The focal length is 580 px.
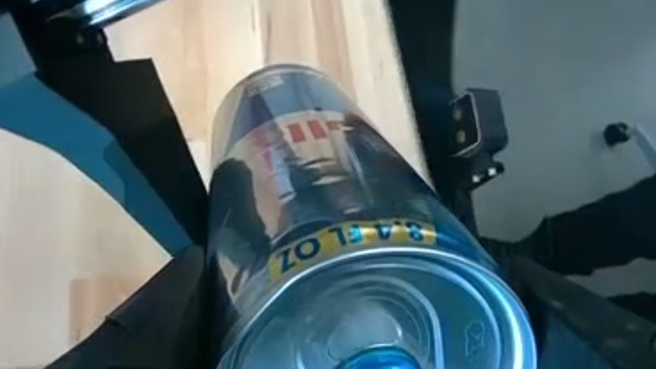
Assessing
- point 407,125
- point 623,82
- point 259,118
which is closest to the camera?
point 259,118

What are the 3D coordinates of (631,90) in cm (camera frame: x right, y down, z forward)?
(94.4, -29.3, 178.9)

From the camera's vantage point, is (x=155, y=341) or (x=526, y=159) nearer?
(x=155, y=341)

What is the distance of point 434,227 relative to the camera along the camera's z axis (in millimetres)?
92

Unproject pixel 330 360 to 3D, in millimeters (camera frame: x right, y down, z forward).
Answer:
(0, 27, 87)

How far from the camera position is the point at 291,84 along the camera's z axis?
0.167 metres

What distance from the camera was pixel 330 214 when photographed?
0.312ft

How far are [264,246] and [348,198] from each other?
1.7 cm

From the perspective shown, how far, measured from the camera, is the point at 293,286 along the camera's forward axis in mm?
83

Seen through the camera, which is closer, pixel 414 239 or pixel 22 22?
pixel 414 239

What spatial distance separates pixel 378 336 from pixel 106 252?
1.035ft

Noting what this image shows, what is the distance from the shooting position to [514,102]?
5.306ft

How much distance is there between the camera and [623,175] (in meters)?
1.672

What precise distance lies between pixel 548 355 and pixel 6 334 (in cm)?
33.7

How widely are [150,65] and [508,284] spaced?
0.131m

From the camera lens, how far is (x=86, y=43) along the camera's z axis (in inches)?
5.87

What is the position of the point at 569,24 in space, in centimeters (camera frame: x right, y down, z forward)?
(74.8, -49.7, 178.5)

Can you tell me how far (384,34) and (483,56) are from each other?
1.236m

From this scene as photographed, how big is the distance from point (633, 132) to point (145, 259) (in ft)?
5.586

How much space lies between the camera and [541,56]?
1704mm

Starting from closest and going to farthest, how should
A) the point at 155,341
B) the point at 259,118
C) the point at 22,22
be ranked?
the point at 155,341 → the point at 22,22 → the point at 259,118

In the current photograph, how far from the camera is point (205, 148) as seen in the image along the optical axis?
40.5 centimetres

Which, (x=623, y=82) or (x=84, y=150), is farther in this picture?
(x=623, y=82)
